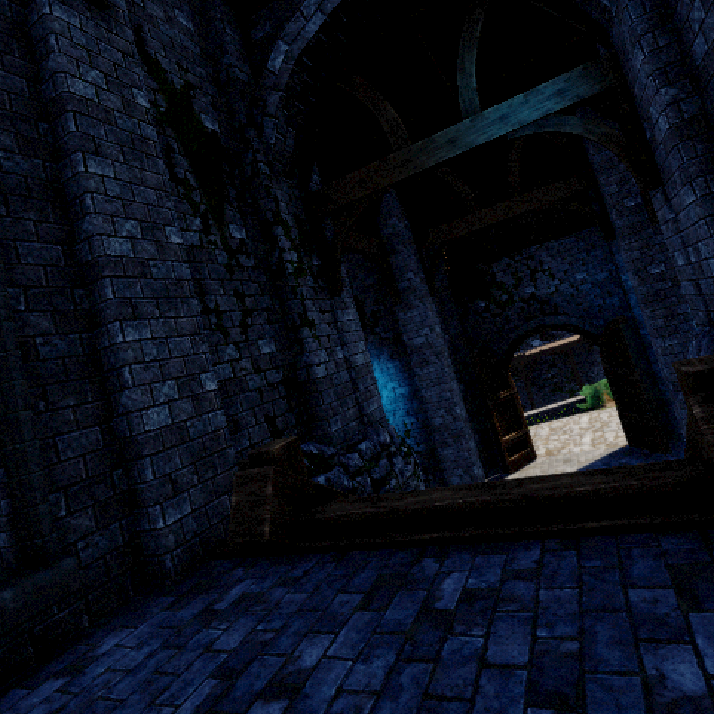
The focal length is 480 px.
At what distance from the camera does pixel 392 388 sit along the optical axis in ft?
43.0

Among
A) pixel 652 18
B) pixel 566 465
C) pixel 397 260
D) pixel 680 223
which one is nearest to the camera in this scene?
pixel 652 18

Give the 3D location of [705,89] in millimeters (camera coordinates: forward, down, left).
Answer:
(4206, -2392, -3083)

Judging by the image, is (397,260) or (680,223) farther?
(397,260)

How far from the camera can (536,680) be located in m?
1.93

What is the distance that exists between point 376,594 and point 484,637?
0.75 meters

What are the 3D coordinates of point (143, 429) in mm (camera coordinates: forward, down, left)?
(3755, 561, 1713)

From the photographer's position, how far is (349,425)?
22.6ft

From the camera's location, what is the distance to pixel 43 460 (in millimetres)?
3285

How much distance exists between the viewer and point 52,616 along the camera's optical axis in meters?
3.17

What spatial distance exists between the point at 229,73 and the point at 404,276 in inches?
273

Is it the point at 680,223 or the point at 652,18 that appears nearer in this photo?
the point at 652,18

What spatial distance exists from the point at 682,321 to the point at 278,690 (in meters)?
10.7

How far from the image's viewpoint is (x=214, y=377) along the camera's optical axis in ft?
15.1

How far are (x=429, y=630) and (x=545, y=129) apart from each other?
5.86 metres

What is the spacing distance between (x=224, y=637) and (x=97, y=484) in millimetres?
1604

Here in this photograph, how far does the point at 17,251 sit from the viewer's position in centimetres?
336

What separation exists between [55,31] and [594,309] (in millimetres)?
13617

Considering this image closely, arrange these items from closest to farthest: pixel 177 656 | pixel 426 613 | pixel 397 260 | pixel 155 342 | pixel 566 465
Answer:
1. pixel 426 613
2. pixel 177 656
3. pixel 155 342
4. pixel 397 260
5. pixel 566 465

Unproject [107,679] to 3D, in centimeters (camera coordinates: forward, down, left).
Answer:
(266, 171, 135)

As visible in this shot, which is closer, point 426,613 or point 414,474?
point 426,613

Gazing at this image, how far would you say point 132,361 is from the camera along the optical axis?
3.78m

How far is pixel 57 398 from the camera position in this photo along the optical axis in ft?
11.3
